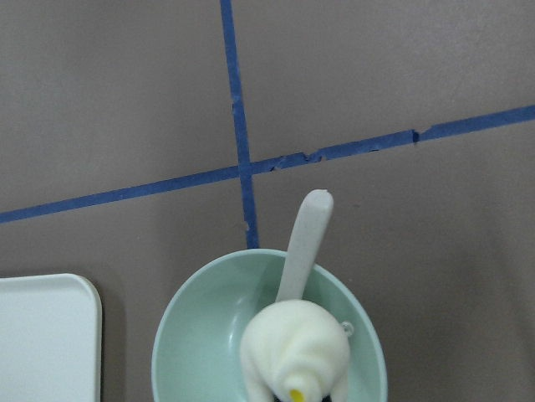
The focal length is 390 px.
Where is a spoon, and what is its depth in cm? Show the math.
Position in the image: (304, 238)
Edge pixels: (289, 241), (318, 252)
Apparent size = sqrt((318 - 289)**2 + (252 - 241)**2) = 31 px
True size ~ 1.7 cm
Depth = focal length * true size / apparent size = 390 * 1.7 / 31 = 21.4 cm
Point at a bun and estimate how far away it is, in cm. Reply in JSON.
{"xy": [295, 345], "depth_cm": 17.8}
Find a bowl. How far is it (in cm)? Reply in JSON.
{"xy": [185, 335], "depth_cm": 24.7}
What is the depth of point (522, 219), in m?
0.237
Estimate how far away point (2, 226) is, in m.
0.363
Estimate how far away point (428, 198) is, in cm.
25.6
